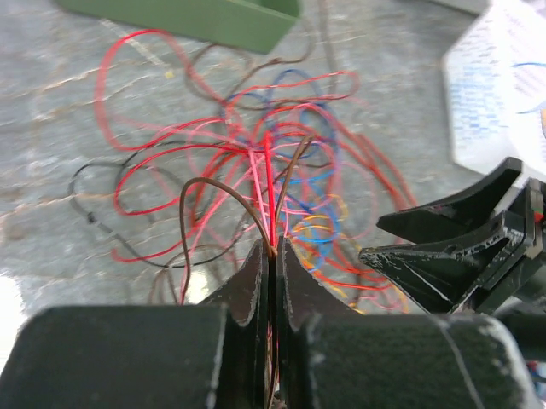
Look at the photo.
1. The spot at pixel 477,62 and the spot at pixel 363,168: which of them is farther from the lens?
spot at pixel 477,62
2. Report the depth value at the spot at pixel 122,373. (in mm)
30
3. Find the depth of the spot at pixel 103,208. (in mm)
246
4. closest to cam between the spot at pixel 264,105 and the spot at pixel 45,227?
spot at pixel 45,227
